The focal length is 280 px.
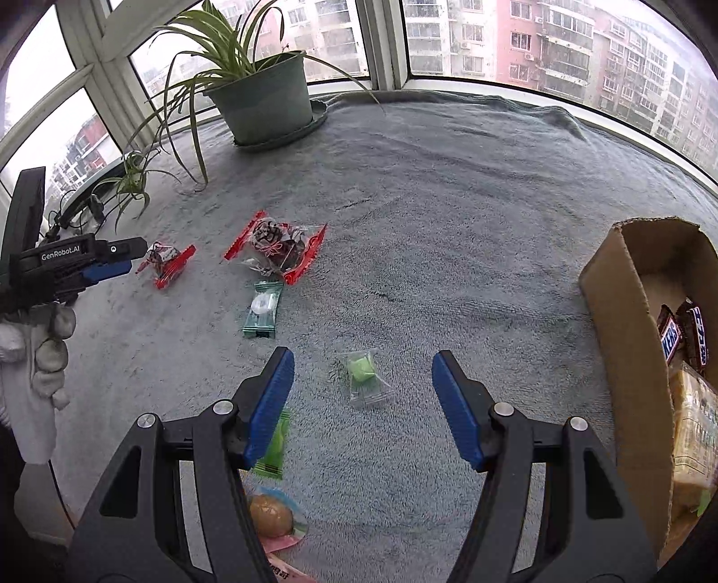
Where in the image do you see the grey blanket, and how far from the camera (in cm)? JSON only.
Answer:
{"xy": [449, 189], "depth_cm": 23.7}

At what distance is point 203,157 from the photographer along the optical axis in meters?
0.386

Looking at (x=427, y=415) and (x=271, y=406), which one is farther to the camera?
(x=427, y=415)

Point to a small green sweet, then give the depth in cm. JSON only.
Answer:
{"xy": [362, 375], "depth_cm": 15.2}

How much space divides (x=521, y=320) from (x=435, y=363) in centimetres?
9.2

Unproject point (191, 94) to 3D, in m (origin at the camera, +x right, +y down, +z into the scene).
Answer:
(-0.189, -0.211, 0.212)

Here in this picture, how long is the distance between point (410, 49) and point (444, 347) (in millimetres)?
465

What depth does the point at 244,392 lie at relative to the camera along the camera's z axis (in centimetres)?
7.9

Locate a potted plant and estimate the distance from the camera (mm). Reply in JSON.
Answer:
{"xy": [265, 99], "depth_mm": 275}

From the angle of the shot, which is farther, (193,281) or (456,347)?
(193,281)

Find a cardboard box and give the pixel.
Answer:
(624,323)

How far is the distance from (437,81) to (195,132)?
38.2 centimetres

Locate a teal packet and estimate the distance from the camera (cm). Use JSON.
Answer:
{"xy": [264, 310], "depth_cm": 19.4}

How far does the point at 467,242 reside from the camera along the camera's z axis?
0.201m

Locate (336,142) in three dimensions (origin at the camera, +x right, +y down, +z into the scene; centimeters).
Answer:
(-3.0, -17.6, 31.4)

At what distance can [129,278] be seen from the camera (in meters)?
0.257

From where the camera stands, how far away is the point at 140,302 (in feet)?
0.756

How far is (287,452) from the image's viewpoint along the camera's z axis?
14.1 cm

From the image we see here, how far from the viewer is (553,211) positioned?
20.5cm

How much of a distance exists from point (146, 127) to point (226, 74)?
55.4 cm

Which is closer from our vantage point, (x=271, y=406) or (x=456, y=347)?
(x=271, y=406)

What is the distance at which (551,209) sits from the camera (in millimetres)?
207
